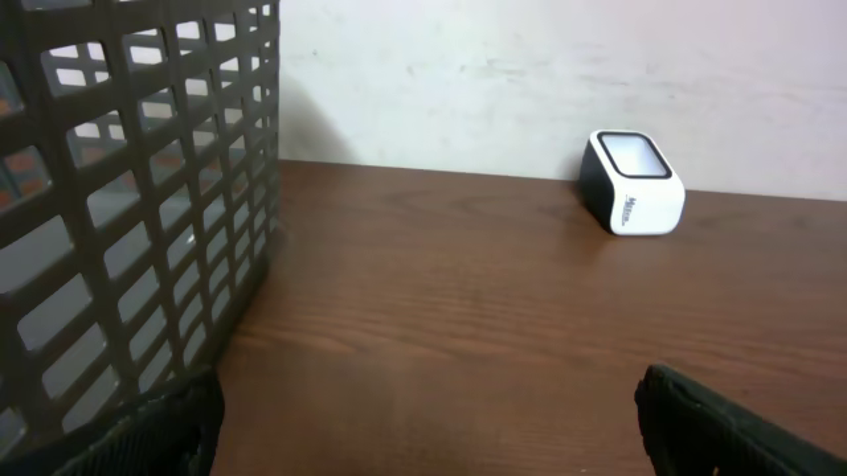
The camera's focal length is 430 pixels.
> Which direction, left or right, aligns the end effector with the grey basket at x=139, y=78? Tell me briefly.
Hmm, left.
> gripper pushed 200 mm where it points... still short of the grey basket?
No.
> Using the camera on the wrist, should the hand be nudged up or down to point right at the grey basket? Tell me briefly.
Up, as the camera sees it.
